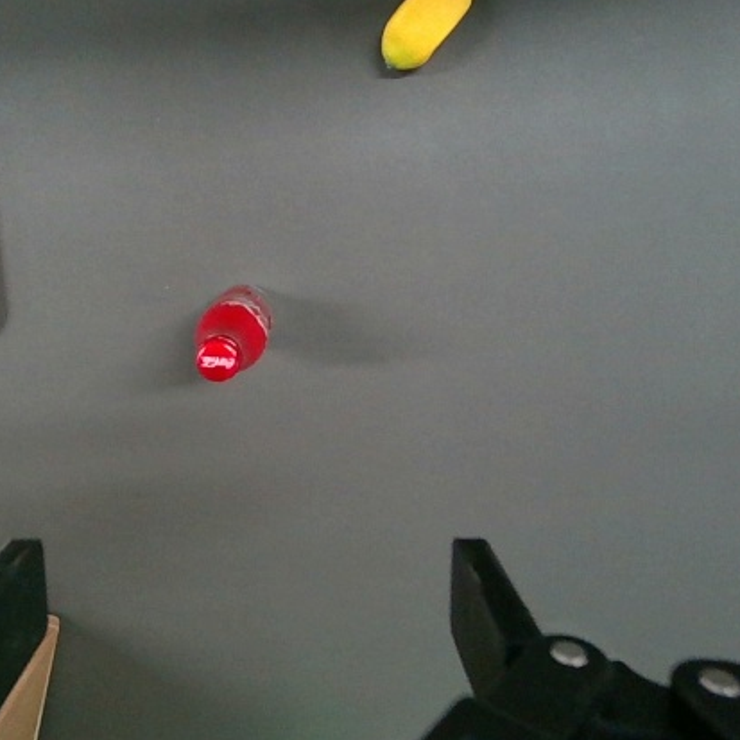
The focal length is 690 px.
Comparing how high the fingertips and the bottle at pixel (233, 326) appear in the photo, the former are lower.
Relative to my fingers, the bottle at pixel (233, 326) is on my left.
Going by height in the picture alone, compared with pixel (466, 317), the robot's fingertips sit lower.
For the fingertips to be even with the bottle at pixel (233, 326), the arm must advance 12.1 in.
